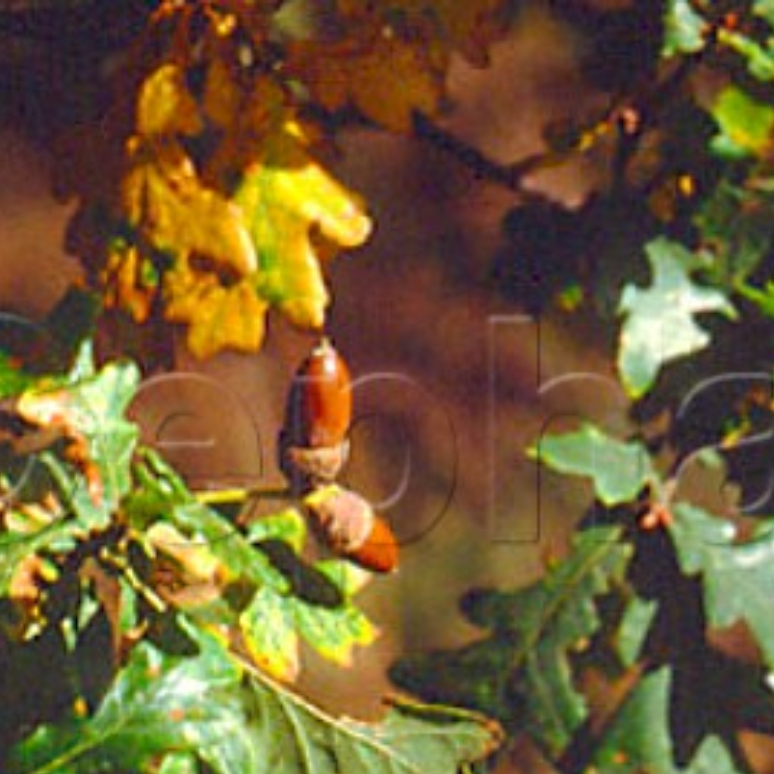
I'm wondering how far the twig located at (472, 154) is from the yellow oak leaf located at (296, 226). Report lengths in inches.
3.4 in
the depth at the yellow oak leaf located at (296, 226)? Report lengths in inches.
23.2 in
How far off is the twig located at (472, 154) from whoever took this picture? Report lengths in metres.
0.666 m
